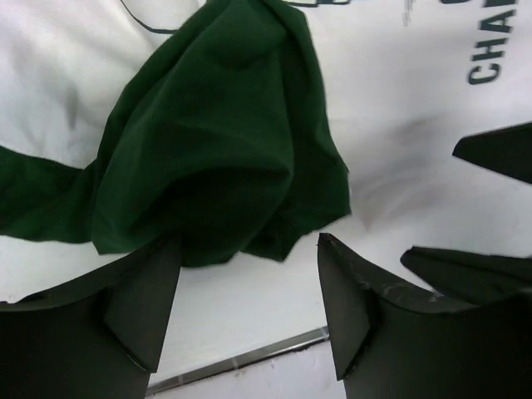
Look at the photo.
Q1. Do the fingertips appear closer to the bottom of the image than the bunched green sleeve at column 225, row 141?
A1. yes

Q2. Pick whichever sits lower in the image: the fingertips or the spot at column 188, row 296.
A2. the spot at column 188, row 296

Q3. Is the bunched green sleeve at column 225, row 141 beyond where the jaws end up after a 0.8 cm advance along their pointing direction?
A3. yes

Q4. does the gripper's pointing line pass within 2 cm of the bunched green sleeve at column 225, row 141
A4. no

